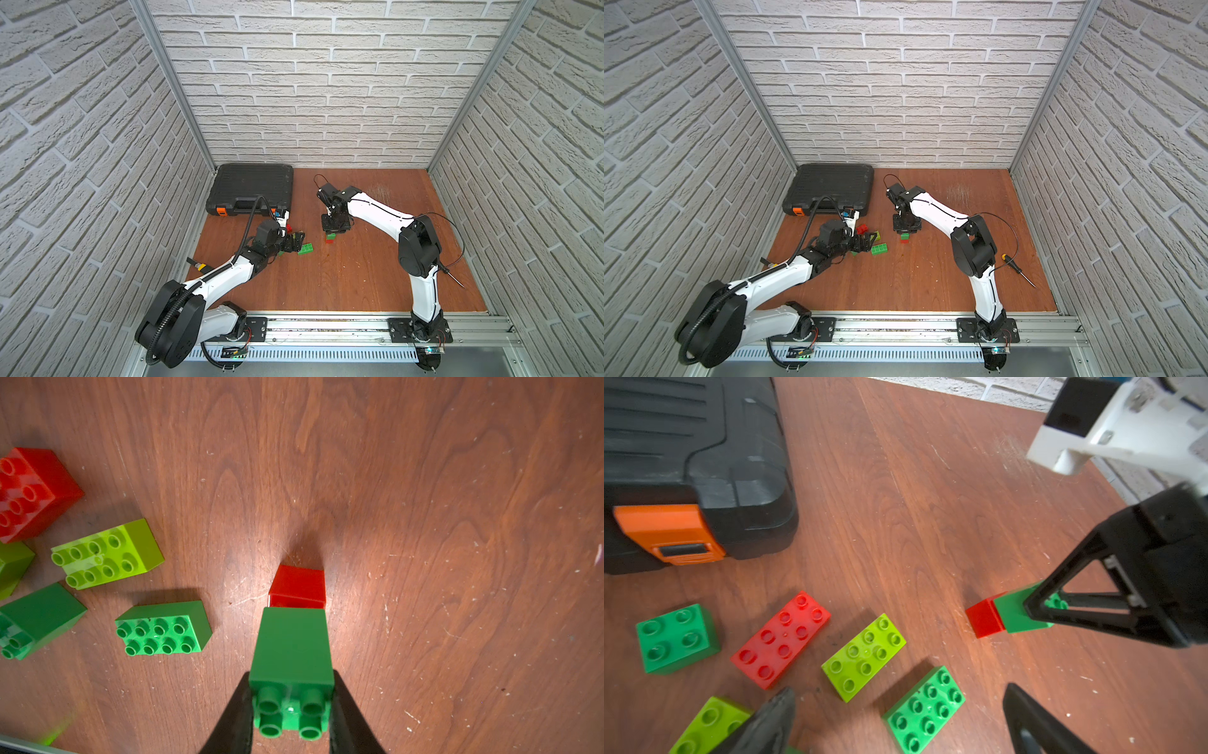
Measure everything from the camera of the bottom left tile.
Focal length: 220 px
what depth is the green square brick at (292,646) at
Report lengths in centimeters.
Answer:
9.4 cm
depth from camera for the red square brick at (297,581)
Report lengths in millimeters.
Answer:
133 mm
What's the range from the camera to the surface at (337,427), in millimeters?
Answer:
120 mm
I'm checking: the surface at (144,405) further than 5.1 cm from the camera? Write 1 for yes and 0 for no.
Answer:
1
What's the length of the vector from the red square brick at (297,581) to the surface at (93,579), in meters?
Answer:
0.143 m
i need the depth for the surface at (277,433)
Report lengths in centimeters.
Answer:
12.2 cm
